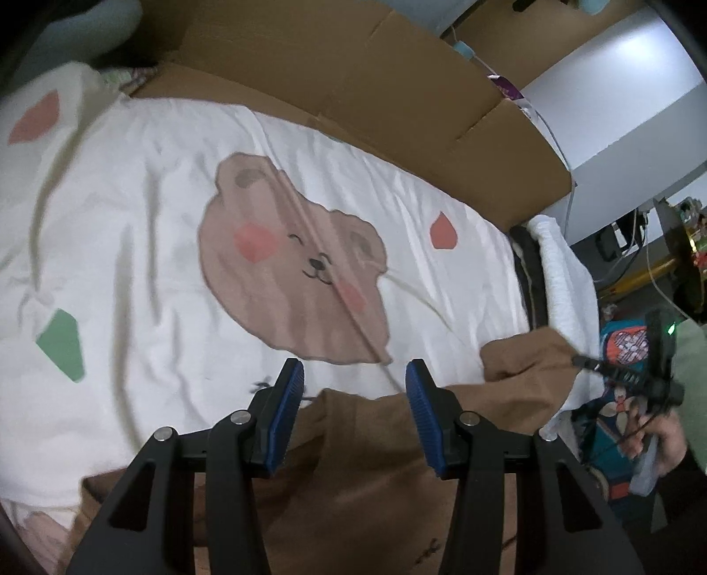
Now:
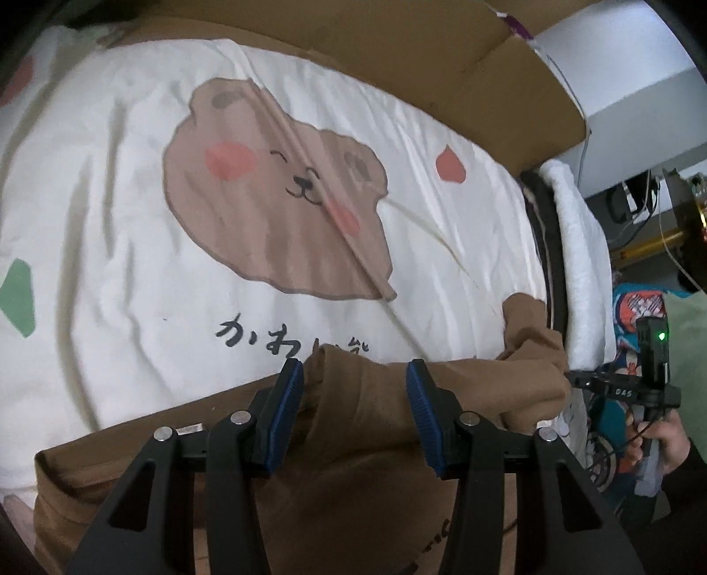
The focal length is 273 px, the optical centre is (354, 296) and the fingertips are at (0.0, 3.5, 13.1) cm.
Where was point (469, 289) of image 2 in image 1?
[455, 346]
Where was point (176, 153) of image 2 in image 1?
[208, 232]
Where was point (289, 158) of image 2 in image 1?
[305, 240]
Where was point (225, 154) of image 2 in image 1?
[250, 236]
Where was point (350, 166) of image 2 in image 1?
[355, 245]
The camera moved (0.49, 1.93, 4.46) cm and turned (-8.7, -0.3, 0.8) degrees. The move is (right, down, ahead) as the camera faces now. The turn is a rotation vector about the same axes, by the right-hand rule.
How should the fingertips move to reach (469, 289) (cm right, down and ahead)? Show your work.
Match in image 1: (455, 346)
Lens distortion: too large to triangulate
Estimated depth ≈ 26.0 cm
Right of the camera ≈ 11.6 cm
Down from the camera ≈ -0.7 cm
From the fingertips = (right, down, depth) − fingertips = (11.6, -0.7, 26.0) − (0.0, 3.5, 13.1) = (11.6, -4.2, 12.9) cm
Would the fingertips close on that exact spot? no
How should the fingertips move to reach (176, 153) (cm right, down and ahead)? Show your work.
Match in image 1: (208, 232)
Lens distortion: too large to triangulate
Estimated depth ≈ 13.5 cm
Right of the camera ≈ -12.0 cm
Down from the camera ≈ -9.6 cm
From the fingertips = (right, down, depth) − fingertips = (-12.0, -9.6, 13.5) − (0.0, 3.5, 13.1) = (-12.0, -13.1, 0.4) cm
Would the fingertips close on that exact spot? no
